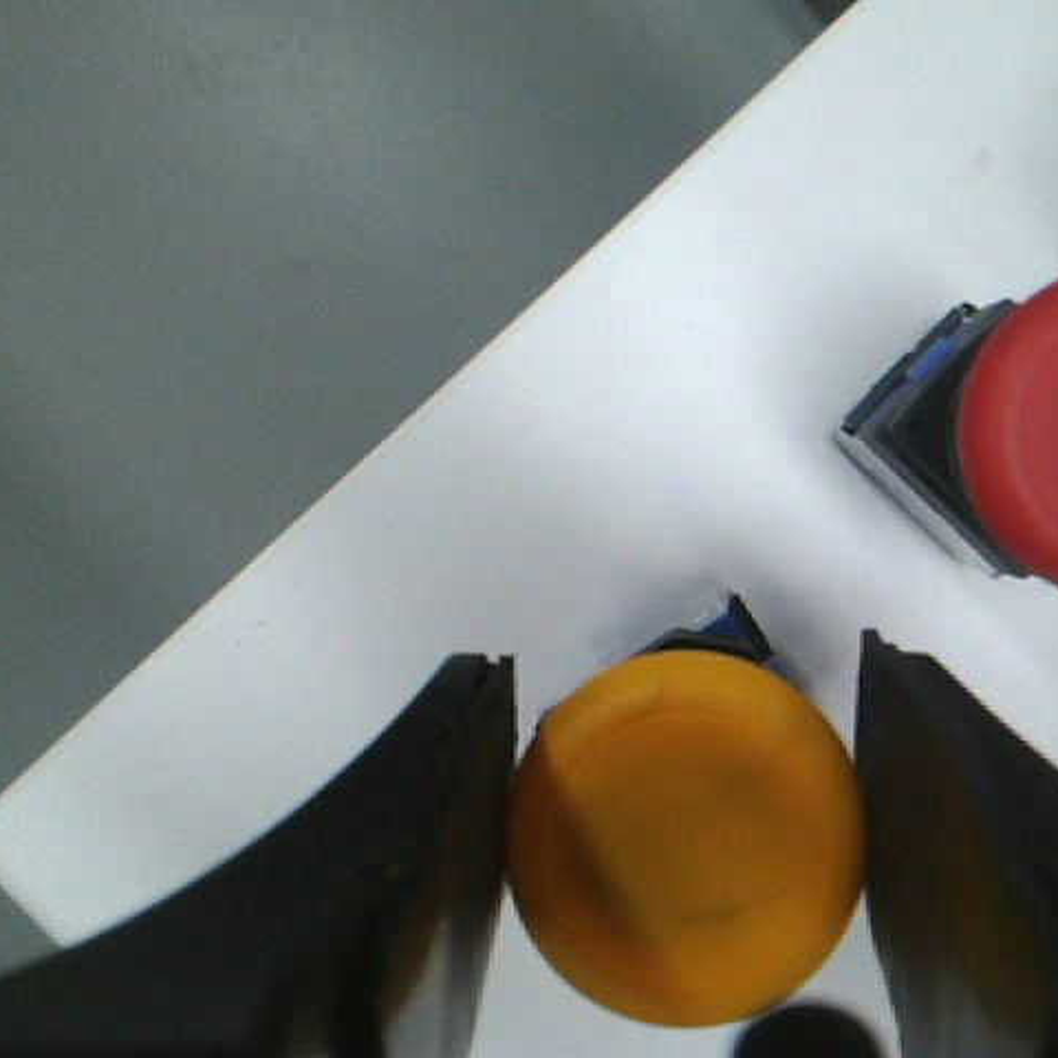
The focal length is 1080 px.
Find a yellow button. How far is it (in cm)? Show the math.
Position in the image: (688, 803)
Edge pixels: (510, 838), (862, 838)
Size in the image = 862 - 510 = 352 px
True size: about 3.8 cm
Depth = focal length * true size / size in the image = 1080 * 3.8 / 352 = 11.7 cm
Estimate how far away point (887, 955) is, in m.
0.11
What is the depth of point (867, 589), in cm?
19.6
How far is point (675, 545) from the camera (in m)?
0.20
